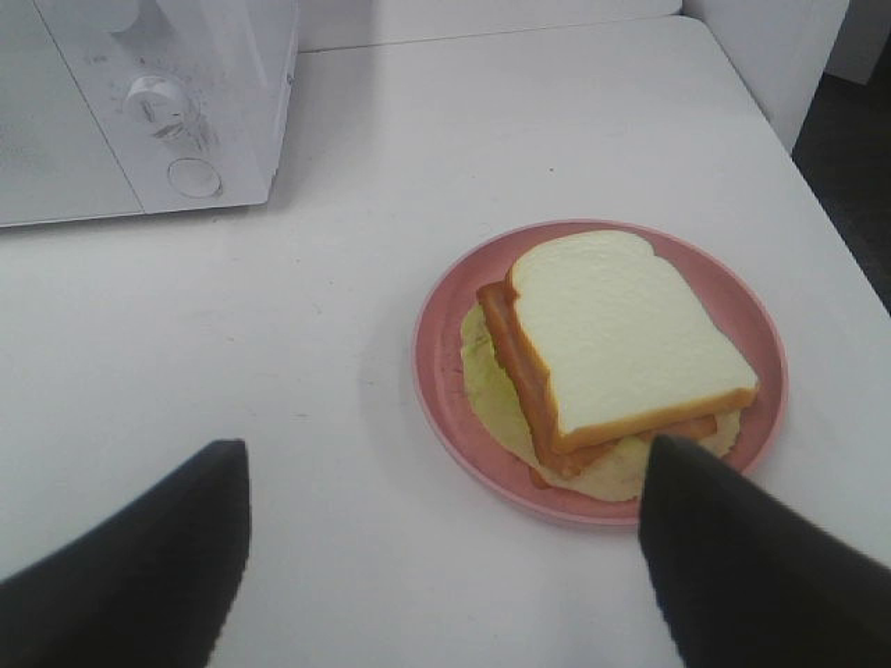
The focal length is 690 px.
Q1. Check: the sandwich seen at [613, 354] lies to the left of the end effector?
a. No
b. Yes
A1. a.

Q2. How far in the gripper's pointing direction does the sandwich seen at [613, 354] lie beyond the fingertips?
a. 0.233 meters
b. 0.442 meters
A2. a.

